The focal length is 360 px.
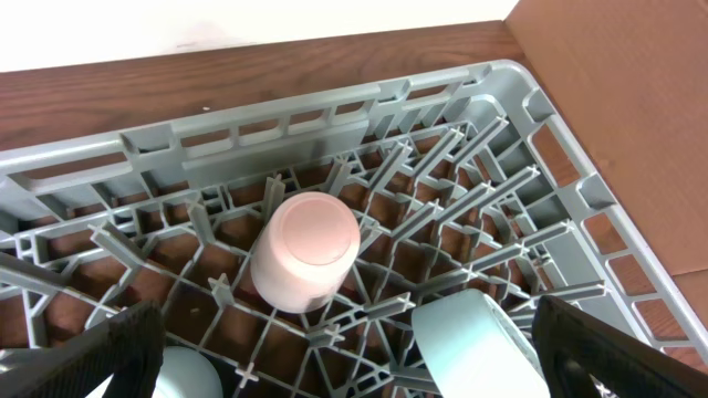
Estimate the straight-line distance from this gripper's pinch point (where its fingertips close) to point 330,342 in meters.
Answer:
0.175

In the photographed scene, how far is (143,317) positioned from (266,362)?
0.215 meters

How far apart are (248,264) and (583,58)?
0.472 metres

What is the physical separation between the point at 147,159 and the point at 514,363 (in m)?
0.266

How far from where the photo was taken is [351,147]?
35.5 cm

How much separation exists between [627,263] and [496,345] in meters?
0.200

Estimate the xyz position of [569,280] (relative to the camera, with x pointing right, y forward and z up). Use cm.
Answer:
(21.8, 35.5, -8.3)

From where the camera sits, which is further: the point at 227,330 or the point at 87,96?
the point at 87,96

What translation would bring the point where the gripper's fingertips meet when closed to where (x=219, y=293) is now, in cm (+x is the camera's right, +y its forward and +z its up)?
(-8.5, 13.9, -2.8)

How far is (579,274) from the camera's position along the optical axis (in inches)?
13.54

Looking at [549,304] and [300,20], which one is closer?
[549,304]

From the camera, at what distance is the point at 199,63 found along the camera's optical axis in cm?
37.8

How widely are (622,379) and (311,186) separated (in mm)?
298

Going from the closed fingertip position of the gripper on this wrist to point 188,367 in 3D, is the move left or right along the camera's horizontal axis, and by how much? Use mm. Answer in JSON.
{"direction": "left", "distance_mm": 94}

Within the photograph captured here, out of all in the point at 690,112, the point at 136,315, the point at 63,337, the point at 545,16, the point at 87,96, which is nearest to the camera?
the point at 136,315

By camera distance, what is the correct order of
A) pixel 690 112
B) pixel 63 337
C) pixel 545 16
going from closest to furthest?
pixel 63 337, pixel 690 112, pixel 545 16

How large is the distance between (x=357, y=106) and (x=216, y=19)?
175 millimetres

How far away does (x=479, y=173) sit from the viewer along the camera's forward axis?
388mm

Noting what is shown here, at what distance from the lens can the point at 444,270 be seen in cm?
33.5

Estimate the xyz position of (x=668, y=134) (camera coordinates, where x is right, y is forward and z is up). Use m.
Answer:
(0.349, 0.390, 0.069)

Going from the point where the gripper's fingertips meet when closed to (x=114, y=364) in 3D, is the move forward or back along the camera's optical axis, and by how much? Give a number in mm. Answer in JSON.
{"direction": "back", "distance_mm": 23}

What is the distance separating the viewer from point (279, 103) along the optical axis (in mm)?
262

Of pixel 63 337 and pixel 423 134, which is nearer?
pixel 63 337

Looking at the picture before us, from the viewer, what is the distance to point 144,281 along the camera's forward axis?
0.279m

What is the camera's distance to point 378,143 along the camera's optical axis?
0.368 metres

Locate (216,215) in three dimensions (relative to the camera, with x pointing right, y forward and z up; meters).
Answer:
(-0.113, 0.302, -0.015)

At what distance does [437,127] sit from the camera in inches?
15.67
